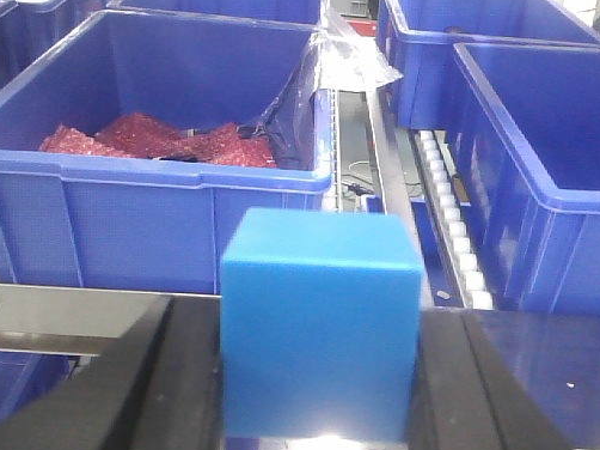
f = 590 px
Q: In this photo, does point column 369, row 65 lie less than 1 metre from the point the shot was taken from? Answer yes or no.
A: Yes.
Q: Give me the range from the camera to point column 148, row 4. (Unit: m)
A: 1.079 metres, roughly.
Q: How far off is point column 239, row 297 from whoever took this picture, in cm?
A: The depth is 9.7 centimetres.
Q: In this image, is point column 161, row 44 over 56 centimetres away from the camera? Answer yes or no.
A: Yes.
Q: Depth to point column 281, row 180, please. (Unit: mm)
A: Depth: 515 millimetres.
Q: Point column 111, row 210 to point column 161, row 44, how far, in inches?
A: approx 18.0 inches
